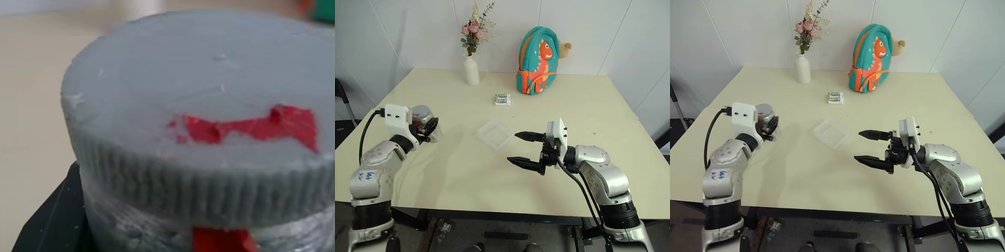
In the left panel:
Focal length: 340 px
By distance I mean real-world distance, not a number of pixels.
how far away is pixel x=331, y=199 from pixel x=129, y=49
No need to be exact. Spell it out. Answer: Four centimetres.
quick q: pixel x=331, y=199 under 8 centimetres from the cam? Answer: Yes.
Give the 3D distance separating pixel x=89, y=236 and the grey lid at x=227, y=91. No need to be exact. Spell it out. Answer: Four centimetres.
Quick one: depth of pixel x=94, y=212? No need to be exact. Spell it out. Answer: Six centimetres.
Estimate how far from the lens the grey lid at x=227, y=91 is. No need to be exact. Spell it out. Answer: Six centimetres.
